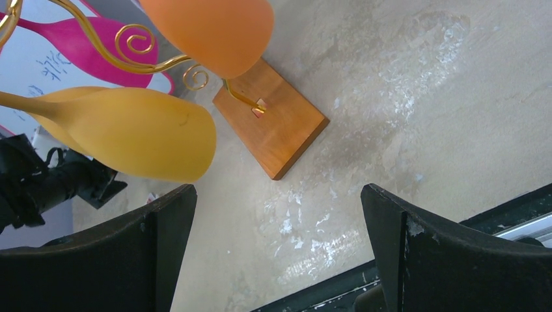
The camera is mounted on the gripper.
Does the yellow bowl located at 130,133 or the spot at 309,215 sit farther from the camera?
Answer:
spot at 309,215
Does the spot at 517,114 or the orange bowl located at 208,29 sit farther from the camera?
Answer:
spot at 517,114
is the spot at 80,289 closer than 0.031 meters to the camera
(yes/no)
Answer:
no
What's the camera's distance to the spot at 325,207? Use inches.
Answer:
15.2
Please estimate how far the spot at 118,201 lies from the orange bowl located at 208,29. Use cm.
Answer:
63.7
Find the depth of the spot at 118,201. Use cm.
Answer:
70.7
